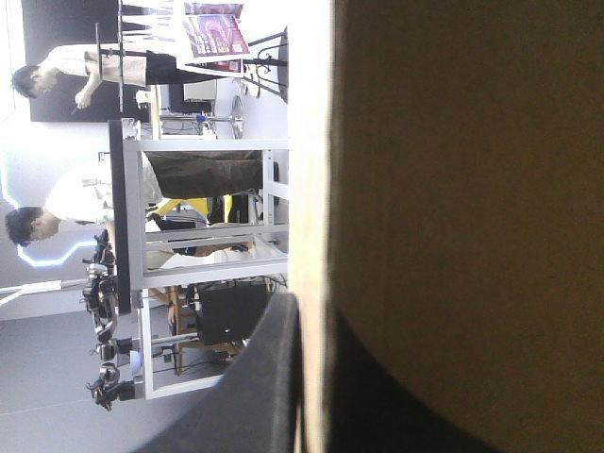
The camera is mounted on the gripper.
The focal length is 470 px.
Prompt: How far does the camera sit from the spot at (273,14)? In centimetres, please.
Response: 320.1 cm from the camera.

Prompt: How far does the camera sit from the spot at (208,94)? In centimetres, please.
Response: 511.4 cm from the camera.

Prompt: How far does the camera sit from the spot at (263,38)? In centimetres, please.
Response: 323.4 cm from the camera.

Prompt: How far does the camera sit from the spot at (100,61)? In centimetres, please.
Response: 298.7 cm from the camera.

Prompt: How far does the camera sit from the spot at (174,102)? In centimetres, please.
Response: 505.7 cm from the camera.

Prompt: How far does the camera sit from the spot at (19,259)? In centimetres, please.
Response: 446.5 cm from the camera.

